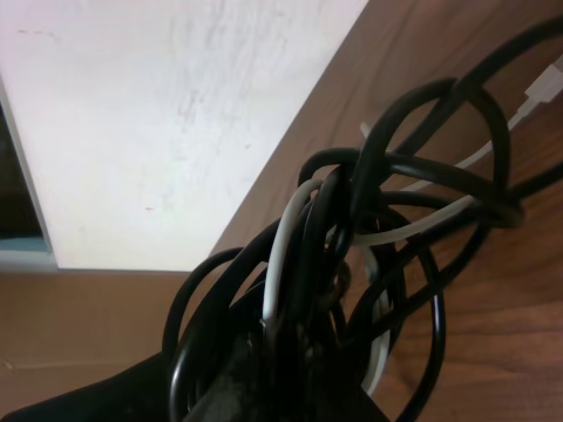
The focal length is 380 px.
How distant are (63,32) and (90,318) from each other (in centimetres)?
73.2

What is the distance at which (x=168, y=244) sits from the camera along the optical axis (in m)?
0.876

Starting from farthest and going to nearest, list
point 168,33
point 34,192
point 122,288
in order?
point 122,288
point 34,192
point 168,33

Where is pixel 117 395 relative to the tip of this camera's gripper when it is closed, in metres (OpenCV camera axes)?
(-0.050, 0.024, 0.024)

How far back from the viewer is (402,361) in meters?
0.296

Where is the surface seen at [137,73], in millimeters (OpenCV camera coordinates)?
(-165, -158, 430)

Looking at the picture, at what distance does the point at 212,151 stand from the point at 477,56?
1.317 ft

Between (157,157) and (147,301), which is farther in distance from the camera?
(147,301)

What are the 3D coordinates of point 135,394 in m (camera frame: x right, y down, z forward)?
(-0.046, 0.058, 0.119)

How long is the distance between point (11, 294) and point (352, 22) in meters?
0.932

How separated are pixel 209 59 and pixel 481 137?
30.2 cm

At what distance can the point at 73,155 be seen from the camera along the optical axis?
1.816 feet

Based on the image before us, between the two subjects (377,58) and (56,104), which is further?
(56,104)

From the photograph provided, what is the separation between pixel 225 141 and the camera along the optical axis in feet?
1.831

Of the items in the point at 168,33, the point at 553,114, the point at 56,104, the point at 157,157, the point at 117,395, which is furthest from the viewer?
the point at 157,157

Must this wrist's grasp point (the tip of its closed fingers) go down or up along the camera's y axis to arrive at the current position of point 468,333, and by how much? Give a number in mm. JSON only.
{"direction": "down", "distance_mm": 44}

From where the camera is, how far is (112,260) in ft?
3.049

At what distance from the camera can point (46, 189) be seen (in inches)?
24.71

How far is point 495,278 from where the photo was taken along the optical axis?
0.757 ft

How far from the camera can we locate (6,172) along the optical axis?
655mm

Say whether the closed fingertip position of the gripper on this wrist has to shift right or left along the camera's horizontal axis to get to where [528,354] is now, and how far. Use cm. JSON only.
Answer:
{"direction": "right", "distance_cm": 13.7}

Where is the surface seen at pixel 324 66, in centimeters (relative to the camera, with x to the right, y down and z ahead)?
(5.0, -17.2, 45.0)

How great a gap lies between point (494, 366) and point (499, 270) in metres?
0.057

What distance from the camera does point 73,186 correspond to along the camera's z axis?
0.627 m

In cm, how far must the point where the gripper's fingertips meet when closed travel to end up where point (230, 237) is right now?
69.0

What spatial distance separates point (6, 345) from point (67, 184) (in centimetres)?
46.7
